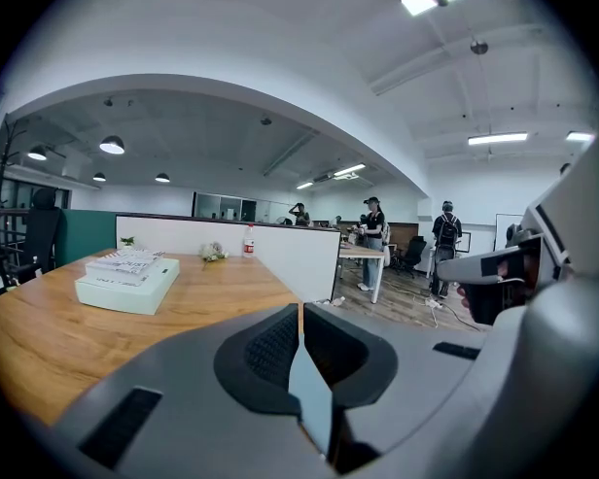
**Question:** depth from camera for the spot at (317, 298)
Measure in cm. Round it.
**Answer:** 138cm

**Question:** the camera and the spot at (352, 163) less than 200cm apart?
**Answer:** no

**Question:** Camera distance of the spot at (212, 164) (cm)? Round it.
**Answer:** 462cm

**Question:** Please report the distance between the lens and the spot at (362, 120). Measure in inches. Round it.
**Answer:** 62in

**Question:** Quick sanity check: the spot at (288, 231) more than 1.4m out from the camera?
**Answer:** no

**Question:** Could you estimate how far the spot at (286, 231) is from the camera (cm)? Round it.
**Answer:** 110cm

